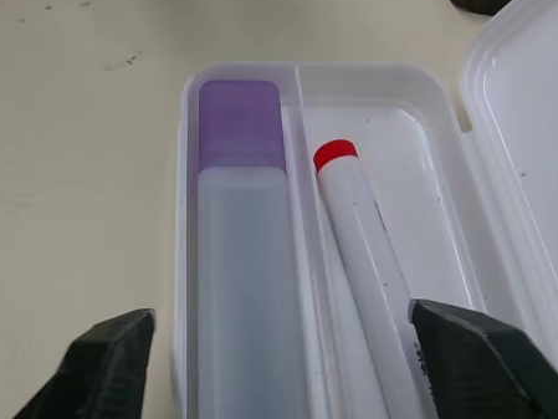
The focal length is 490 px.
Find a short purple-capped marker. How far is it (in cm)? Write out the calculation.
Position in the image: (246, 306)
Edges: (197, 278), (296, 272)
Size in the image = √((296 − 197)² + (278 − 272)²) = 99 px
True size ≈ 2.6 cm
Distance = focal length × true size / size in the image = 490 × 2.6 / 99 = 12.9 cm
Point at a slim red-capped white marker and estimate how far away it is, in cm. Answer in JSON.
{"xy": [379, 284], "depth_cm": 12.6}
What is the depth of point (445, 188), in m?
0.154
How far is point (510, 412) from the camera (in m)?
0.067
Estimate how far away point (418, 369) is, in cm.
11.4
